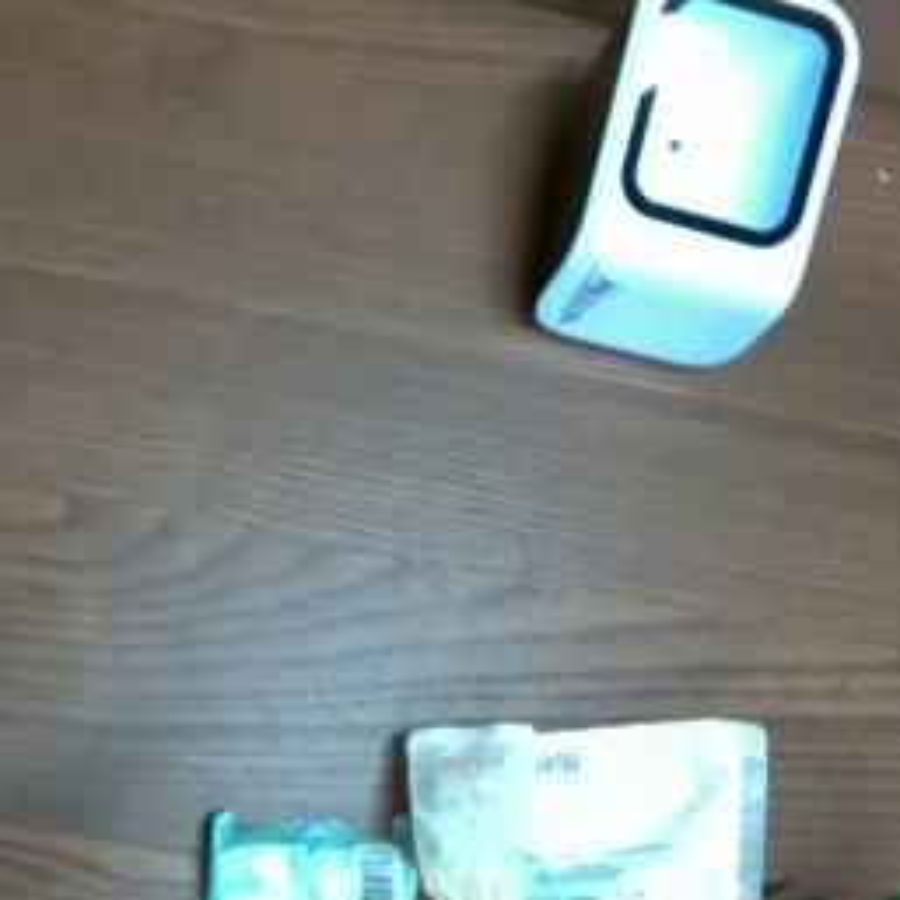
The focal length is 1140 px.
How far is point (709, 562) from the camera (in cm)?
47.2
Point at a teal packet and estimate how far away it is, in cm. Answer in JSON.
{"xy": [316, 884], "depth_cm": 40.3}
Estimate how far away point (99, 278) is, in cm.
44.6
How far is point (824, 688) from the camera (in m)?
0.472
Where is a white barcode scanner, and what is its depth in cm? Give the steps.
Position in the image: (719, 89)
Edges: (579, 133), (822, 200)
Span in pixels = sqrt((822 - 579)^2 + (200 - 133)^2) = 252 px
Actual span: about 9.3 cm
Depth = focal length * actual span / span in pixels = 1140 * 9.3 / 252 = 42.1 cm
